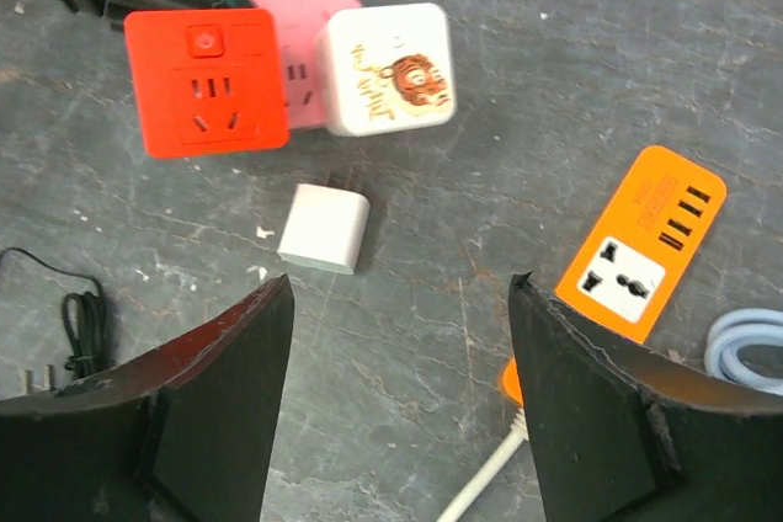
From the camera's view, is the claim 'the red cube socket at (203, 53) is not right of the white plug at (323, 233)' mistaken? No
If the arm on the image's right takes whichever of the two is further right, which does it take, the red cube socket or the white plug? The white plug
